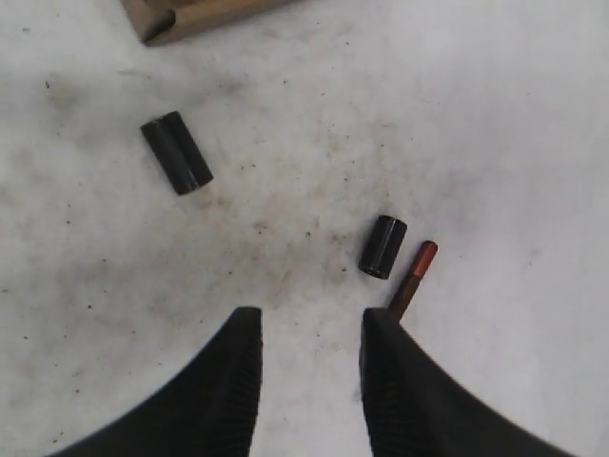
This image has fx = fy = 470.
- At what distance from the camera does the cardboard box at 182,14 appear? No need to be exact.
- about 18 centimeters
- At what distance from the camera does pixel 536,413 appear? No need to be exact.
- about 35 centimeters
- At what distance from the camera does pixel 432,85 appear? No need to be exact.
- about 31 centimeters
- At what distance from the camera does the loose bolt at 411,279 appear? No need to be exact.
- about 28 centimeters
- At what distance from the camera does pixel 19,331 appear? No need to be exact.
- about 18 centimeters
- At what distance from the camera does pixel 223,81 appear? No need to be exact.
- about 23 centimeters
